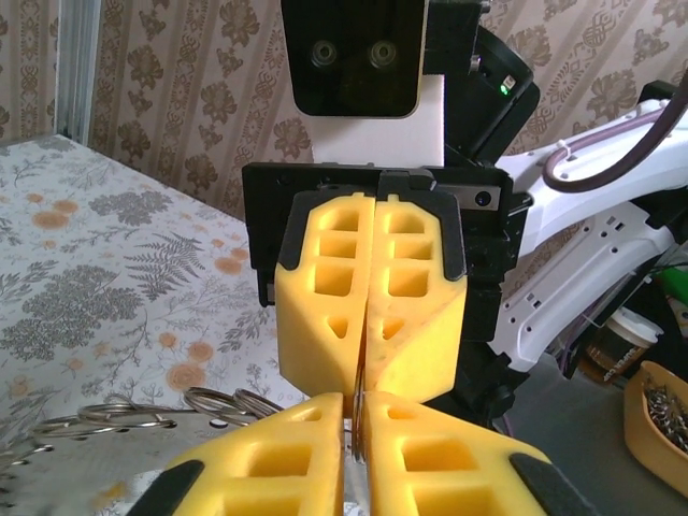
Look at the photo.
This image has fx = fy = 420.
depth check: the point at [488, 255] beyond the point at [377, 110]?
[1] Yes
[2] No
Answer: [1]
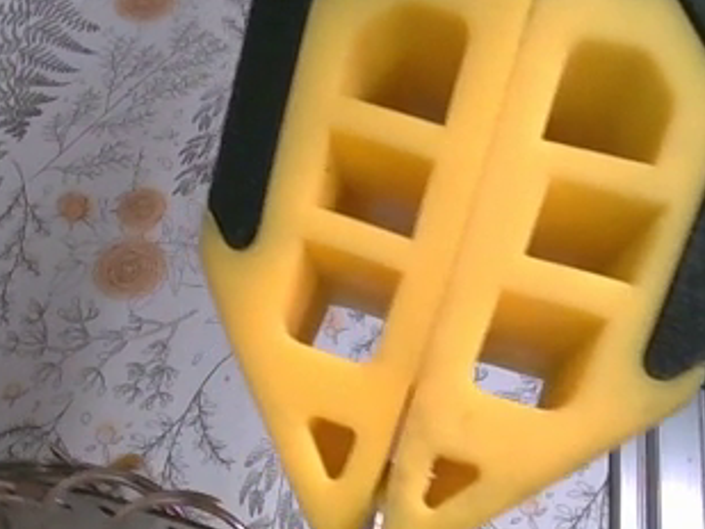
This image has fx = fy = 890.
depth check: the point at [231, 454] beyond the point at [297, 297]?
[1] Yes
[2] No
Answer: [1]
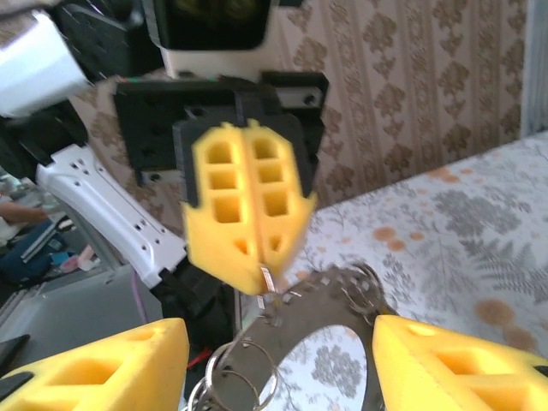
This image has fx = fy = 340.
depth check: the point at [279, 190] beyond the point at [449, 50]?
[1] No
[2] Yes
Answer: [1]
